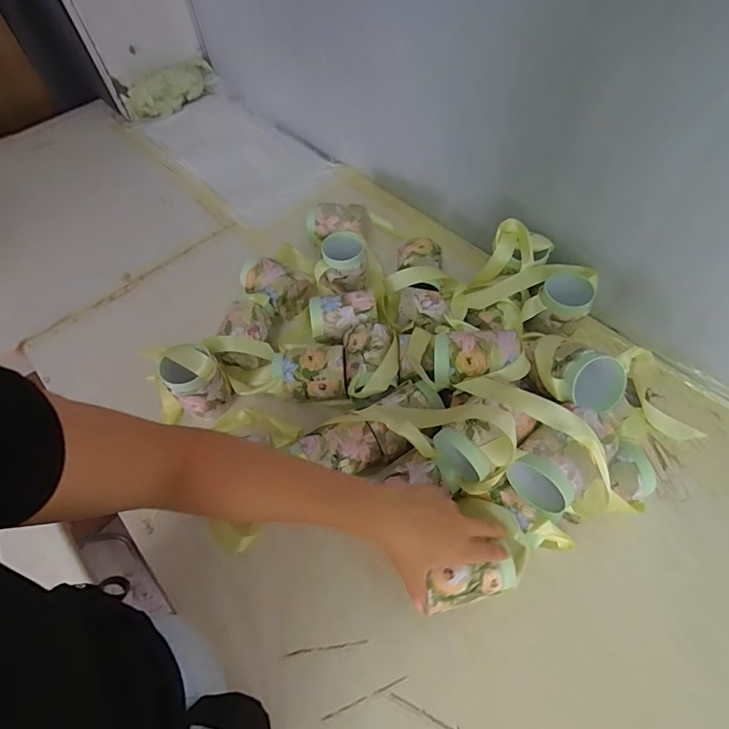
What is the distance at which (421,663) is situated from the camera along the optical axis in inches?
17.80

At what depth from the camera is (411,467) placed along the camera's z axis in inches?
19.60

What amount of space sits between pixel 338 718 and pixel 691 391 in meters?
0.597

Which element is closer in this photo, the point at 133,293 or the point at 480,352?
the point at 480,352

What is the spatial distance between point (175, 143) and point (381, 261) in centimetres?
63.5

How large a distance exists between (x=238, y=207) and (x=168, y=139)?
29.1cm

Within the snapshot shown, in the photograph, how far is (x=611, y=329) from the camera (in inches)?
25.89

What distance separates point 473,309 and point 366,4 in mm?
645

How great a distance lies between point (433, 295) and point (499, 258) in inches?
4.38

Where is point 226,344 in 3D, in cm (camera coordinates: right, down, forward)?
(-19.2, -2.8, 60.3)

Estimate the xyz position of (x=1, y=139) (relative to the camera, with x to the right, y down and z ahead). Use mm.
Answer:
(-865, -537, 1034)

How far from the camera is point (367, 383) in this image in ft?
1.820

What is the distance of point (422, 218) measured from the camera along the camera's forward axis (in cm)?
82.2

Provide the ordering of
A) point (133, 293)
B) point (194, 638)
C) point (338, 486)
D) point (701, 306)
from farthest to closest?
1. point (133, 293)
2. point (701, 306)
3. point (194, 638)
4. point (338, 486)

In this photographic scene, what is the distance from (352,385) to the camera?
0.569m

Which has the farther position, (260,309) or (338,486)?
(260,309)

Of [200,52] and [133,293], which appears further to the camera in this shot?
[200,52]

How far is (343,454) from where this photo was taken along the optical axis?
51.6cm

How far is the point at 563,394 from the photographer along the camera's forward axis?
475 mm

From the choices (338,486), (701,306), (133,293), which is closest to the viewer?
(338,486)

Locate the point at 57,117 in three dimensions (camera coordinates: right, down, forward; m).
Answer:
(-0.738, -0.593, 1.044)

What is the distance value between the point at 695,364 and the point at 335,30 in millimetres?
922

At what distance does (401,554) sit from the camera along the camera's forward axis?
1.221ft
